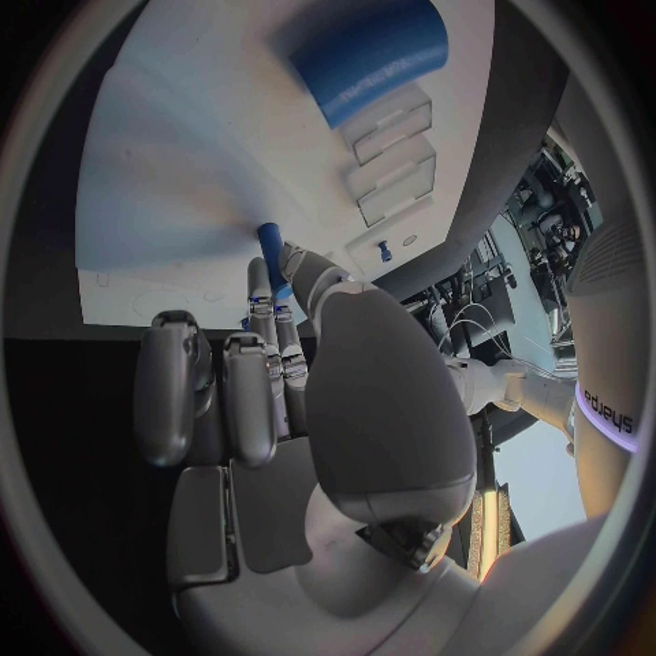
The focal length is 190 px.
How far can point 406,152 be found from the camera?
0.10 metres

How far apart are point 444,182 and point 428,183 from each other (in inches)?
2.45

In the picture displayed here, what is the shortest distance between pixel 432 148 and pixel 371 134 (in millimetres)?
49

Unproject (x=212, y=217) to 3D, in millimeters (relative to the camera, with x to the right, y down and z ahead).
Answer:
(-77, -61, 107)

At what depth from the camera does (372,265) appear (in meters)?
0.27

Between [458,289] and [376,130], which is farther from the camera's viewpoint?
[458,289]

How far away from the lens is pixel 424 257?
344mm

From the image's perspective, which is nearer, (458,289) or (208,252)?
(208,252)

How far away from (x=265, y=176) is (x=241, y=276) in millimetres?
105

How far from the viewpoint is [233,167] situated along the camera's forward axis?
0.08 metres

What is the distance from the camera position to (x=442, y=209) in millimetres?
195

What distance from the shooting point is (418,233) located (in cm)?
22.6

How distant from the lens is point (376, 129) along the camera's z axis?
80mm

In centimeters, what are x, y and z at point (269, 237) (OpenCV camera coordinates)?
(-3.8, -5.2, 12.3)

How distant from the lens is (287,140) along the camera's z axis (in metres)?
0.08

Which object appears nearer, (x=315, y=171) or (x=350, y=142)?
(x=350, y=142)

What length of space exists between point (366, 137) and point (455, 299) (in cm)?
88.9

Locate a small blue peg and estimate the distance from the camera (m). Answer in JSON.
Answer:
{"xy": [272, 258], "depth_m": 0.118}
